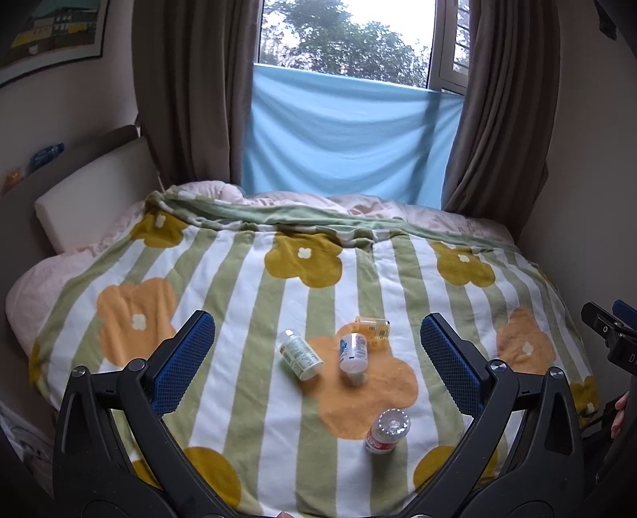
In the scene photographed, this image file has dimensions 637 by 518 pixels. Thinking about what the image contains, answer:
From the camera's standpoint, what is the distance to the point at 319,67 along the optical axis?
954 mm

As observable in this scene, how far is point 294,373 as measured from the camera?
47.7 centimetres

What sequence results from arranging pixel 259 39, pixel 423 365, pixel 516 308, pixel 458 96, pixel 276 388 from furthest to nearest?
pixel 458 96, pixel 259 39, pixel 516 308, pixel 423 365, pixel 276 388

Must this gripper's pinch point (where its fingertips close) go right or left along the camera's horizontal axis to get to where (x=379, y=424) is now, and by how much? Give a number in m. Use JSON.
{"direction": "right", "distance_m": 0.098}

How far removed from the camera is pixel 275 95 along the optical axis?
3.277 ft

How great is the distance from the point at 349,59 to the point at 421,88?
1.234 ft

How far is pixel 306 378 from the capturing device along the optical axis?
1.512 ft

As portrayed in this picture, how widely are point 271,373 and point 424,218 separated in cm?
88.1

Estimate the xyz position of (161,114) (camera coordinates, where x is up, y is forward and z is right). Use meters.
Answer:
(0.597, 0.838, -0.723)

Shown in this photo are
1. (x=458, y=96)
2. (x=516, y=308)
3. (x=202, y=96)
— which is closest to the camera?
(x=516, y=308)

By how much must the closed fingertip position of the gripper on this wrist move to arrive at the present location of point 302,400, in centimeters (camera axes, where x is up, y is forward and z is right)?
(-28.4, 29.7, -3.3)

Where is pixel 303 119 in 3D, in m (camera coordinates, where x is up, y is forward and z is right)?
(0.600, 1.075, -0.072)

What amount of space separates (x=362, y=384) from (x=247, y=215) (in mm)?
665

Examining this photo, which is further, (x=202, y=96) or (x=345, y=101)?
(x=345, y=101)

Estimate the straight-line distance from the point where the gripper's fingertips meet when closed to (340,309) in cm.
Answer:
52.7

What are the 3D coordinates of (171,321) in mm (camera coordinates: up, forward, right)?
(-194, 516, -370)

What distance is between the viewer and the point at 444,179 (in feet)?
3.954

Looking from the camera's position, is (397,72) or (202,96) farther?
(397,72)

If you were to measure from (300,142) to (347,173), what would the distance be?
0.951 ft

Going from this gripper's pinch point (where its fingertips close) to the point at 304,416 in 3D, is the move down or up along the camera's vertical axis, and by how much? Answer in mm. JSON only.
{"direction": "down", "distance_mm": 305}

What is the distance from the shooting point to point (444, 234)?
0.933 m

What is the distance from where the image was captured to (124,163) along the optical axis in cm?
76.8

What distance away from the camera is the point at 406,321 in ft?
1.998

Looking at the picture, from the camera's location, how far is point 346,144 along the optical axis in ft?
3.743

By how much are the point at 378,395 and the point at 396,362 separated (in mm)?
96

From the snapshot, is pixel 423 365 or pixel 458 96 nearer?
pixel 423 365

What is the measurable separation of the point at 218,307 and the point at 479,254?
3.188 feet
